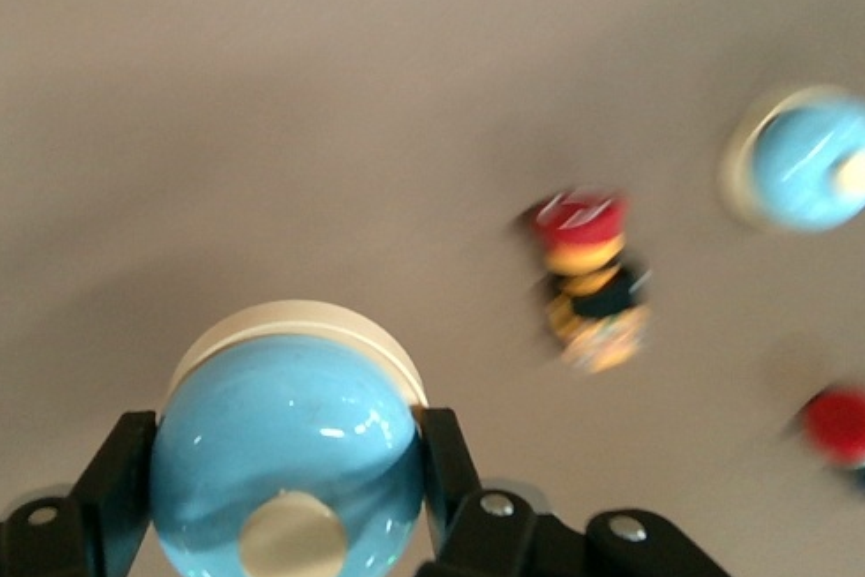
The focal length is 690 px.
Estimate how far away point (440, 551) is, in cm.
10.0
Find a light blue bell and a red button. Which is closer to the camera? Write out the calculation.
Light blue bell: pixel (288, 468), depth ~ 12.5 cm
Red button: pixel (851, 424), depth ~ 34.4 cm
Comparison: 12.5 < 34.4
Answer: light blue bell
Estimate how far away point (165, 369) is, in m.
0.319
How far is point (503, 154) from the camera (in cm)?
31.4
